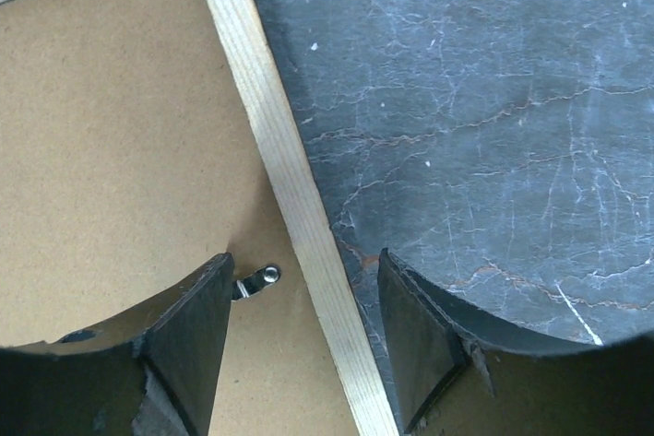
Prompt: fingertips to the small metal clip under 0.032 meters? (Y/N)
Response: Y.

